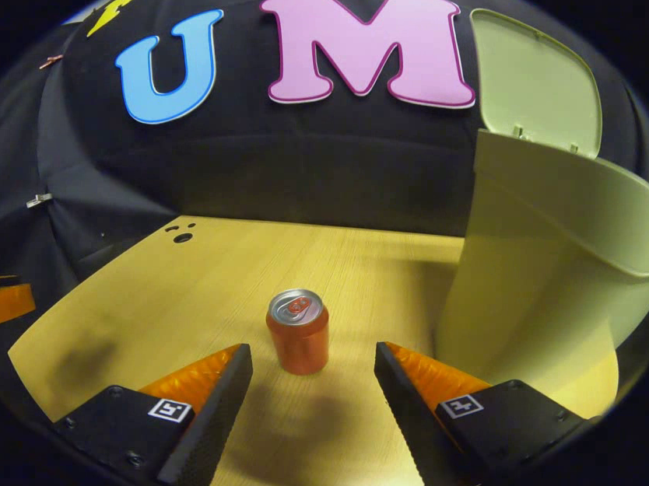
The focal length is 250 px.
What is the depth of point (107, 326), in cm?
33.1
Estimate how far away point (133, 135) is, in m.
0.464
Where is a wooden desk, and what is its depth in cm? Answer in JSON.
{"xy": [137, 298], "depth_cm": 40.6}
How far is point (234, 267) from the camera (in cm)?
50.0
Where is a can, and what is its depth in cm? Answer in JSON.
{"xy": [297, 331], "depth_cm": 22.4}
